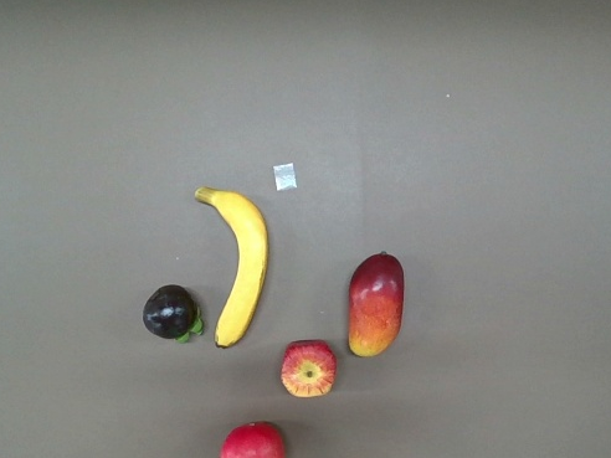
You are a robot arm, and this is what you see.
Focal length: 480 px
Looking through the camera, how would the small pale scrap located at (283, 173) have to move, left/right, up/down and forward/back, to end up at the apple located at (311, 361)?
right: 33 mm, down: 221 mm, back: 36 mm
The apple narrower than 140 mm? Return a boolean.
true
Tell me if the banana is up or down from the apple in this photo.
up
